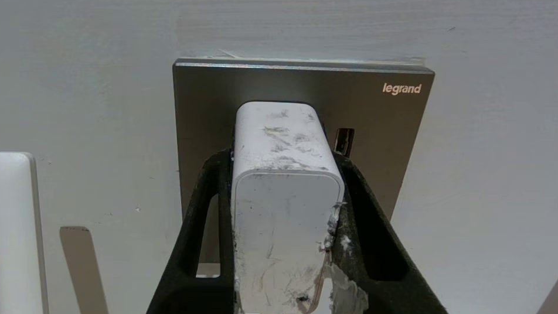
Operator: I need to know which is nearer the camera, the spot at 406,17 or the spot at 305,217. Tell me briefly.
Robot: Pretty sure it's the spot at 305,217.
Operator: Find the depth of the spot at 98,173. Use centimeters. Tell me briefly.
Robot: Roughly 14.5 cm from the viewpoint.
Operator: Can you tell how far the spot at 223,4 is from the camera in centimeters? Tell me briefly.
Robot: Close to 12.4 cm.
Operator: Is the spot at 221,86 nearer the camera than the spot at 174,167, or is it the reverse? Tell me briefly.
Robot: The closer one is the spot at 221,86.
Operator: What's the z-distance of the spot at 277,43 from the camera in centimeters? Tell me briefly.
Robot: Roughly 13.0 cm.
Operator: Q: distance between the spot at 223,4 and the spot at 174,167 in centimeters? Tell me briefly.
Robot: They're about 6.2 cm apart.
